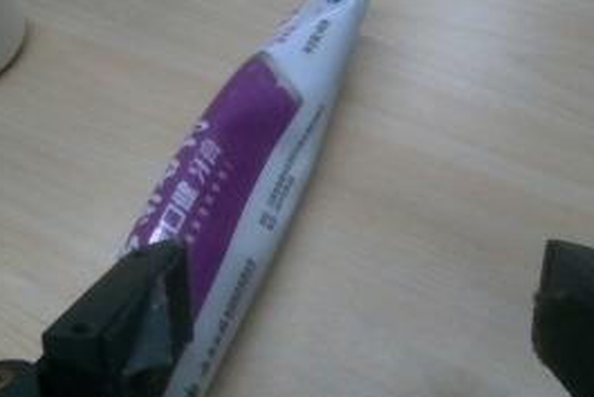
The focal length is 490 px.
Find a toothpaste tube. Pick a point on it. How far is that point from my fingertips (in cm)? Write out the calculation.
Where the fingertips would meet: at (355, 270), depth ≈ 11.2 cm
Toothpaste tube: at (225, 198), depth ≈ 12.7 cm
Forward = object depth - fingertip depth = 12.7 - 11.2 = 1.5 cm
Right of the fingertips ≈ -3.3 cm
Down from the fingertips ≈ -1.8 cm
Straight-line distance = √(forward² + right² + down²) = √(1.5² + (-3.3)² + (-1.8)²) = 4.0 cm
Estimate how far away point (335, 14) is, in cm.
15.6
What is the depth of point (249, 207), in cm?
13.1
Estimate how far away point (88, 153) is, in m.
0.170
